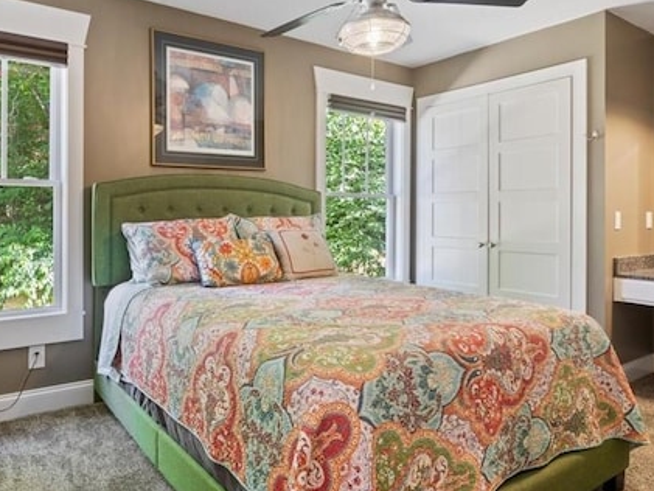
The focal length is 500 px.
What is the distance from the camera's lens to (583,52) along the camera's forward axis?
362 cm

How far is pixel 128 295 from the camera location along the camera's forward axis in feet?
8.51

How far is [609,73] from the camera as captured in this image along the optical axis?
11.7 ft

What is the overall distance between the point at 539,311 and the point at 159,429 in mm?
1605

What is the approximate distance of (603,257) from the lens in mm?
3607

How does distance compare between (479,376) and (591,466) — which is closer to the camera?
(479,376)

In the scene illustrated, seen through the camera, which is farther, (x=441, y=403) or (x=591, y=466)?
(x=591, y=466)

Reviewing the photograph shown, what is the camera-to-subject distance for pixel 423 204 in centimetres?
477

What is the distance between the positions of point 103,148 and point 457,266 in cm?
304

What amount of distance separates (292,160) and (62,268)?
188 cm

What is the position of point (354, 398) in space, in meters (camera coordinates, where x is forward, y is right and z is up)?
(1.30, 0.07, -0.39)

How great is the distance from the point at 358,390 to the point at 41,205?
7.98 feet

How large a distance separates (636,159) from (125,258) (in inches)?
143

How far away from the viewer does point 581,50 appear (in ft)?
11.9

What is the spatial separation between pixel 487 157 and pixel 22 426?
12.4 ft

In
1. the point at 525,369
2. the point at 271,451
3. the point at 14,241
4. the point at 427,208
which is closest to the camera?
the point at 271,451

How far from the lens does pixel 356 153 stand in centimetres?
452

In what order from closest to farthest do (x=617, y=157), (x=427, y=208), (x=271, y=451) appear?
(x=271, y=451) → (x=617, y=157) → (x=427, y=208)

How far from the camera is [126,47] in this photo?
3066 millimetres

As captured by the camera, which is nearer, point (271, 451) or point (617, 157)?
point (271, 451)

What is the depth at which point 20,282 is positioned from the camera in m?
2.80

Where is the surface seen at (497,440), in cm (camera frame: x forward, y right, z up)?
(163, 52, -60)

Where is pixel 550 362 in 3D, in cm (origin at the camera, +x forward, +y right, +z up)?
(187, 77, -41)
